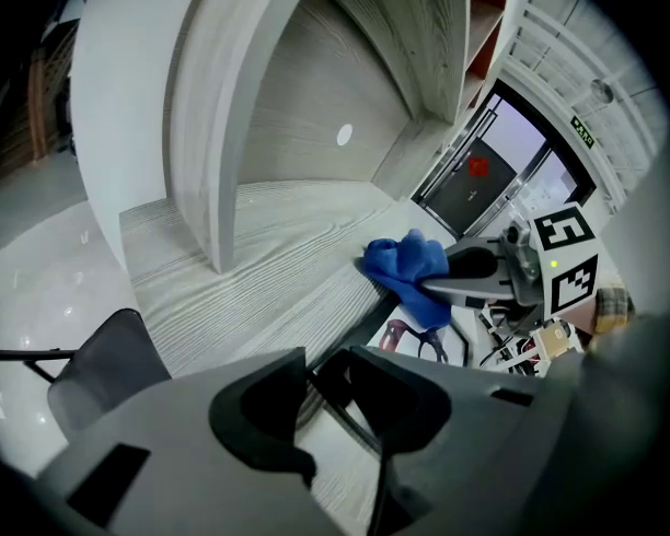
Can you see the cloth? yes
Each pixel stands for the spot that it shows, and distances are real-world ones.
distance the spot at pixel (x=367, y=156) and the spot at pixel (x=233, y=148) 493 millimetres
So how far away from us is the upright shelf divider at (x=215, y=134) in this picture? 50 millimetres
